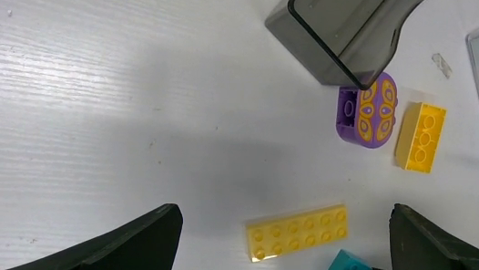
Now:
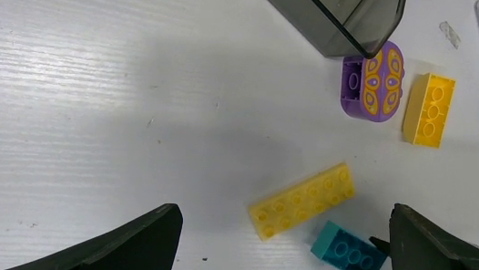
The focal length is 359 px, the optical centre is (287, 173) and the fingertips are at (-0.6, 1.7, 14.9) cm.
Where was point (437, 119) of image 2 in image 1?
[428, 145]
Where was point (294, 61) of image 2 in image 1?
[292, 87]
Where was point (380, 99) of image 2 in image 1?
[374, 127]
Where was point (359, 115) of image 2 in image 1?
[353, 141]
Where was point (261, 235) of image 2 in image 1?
[255, 256]
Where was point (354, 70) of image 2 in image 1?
[350, 98]
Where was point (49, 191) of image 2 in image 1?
[50, 206]
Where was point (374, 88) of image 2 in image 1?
[368, 116]
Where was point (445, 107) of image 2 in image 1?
[436, 134]
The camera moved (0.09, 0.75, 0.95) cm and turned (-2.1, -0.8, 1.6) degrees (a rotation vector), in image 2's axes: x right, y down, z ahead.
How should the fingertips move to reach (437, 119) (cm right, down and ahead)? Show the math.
Match in image 1: (428, 145)
Lens distortion: small
With the camera's turn undone = (428, 145) rotated by (2.1, 0.8, -1.6) degrees = (433, 127)
Parallax in y = 127 − 119 = 8 px, too small to triangulate
Depth ≈ 32.5 cm
Right of the camera ≈ 13.7 cm
Down from the camera ≈ -5.0 cm
Offset = (right, down, depth) − fingertips = (13.7, -5.0, 32.5) − (-0.6, 1.7, 14.9) = (14.3, -6.7, 17.6) cm
If I closed now, would that point be between the fingertips? no
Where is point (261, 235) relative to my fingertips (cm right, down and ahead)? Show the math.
Match in image 1: (255, 256)
Lens distortion: small
With the camera's turn undone = (255, 256) rotated by (2.1, 0.8, -1.6) degrees = (262, 243)
Parallax in y = 243 − 235 = 8 px, too small to triangulate
Depth ≈ 29.9 cm
Right of the camera = (x − centre x) × depth ÷ focal length = (261 − 287) × 29.9 ÷ 359 = -2.2 cm
Down from the camera = (y − centre y) × depth ÷ focal length = (235 − 173) × 29.9 ÷ 359 = 5.2 cm
Offset = (right, down, depth) − fingertips = (-2.2, 5.2, 29.9) − (-0.6, 1.7, 14.9) = (-1.6, 3.5, 15.0) cm
If I closed now, would that point be between the fingertips? no
